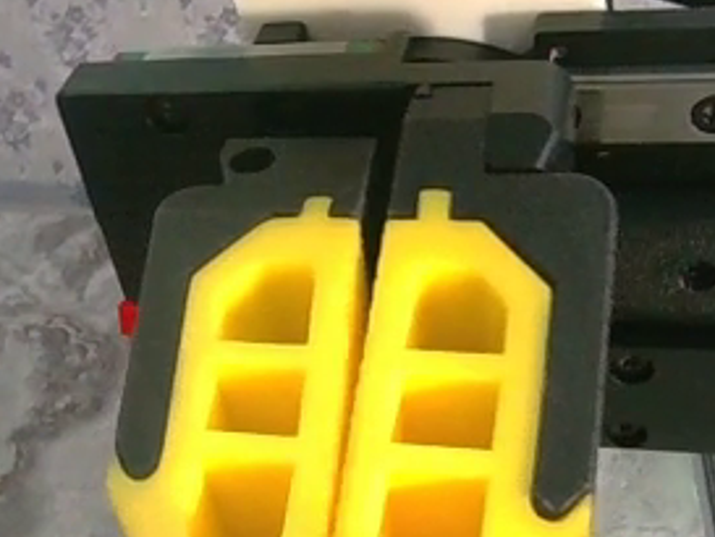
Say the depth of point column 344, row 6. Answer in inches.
Approx. 5.8 inches
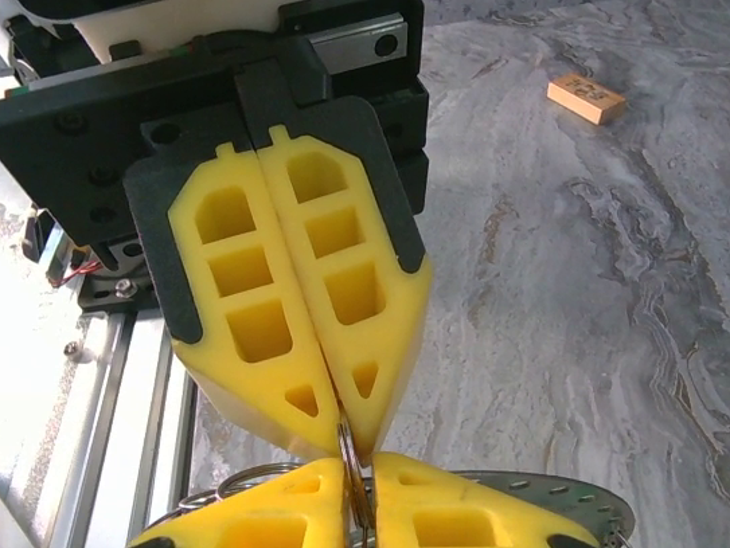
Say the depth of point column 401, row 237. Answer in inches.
Approx. 4.1 inches
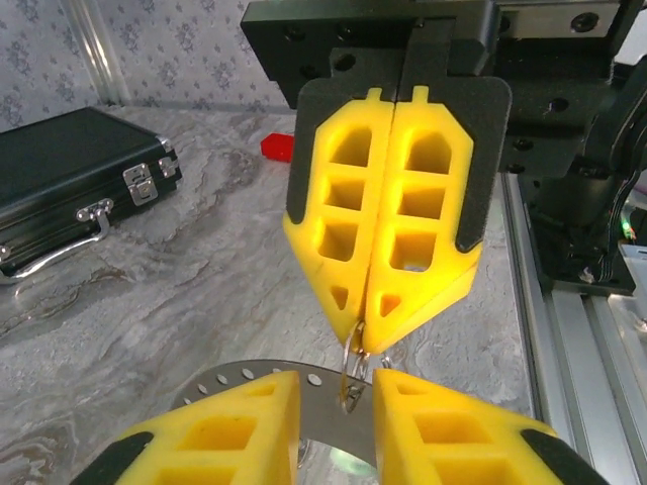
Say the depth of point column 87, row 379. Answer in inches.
Approx. 10.9 inches
